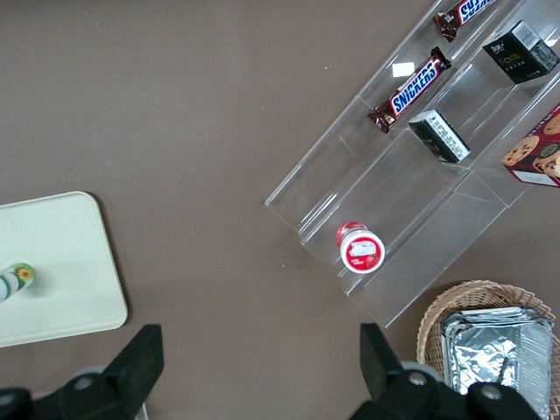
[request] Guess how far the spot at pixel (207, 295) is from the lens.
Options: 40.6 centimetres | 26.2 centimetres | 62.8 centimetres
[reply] 62.8 centimetres
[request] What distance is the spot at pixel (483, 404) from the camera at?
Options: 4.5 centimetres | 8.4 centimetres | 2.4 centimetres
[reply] 8.4 centimetres
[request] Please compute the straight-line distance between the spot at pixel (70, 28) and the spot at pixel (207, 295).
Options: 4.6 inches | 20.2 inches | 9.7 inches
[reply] 20.2 inches
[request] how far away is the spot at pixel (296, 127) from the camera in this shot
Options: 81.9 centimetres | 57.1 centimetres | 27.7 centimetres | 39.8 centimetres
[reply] 57.1 centimetres
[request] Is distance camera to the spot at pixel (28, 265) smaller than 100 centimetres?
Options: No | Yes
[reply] Yes
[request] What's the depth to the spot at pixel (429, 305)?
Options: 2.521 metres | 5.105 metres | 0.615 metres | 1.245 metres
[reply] 0.615 metres
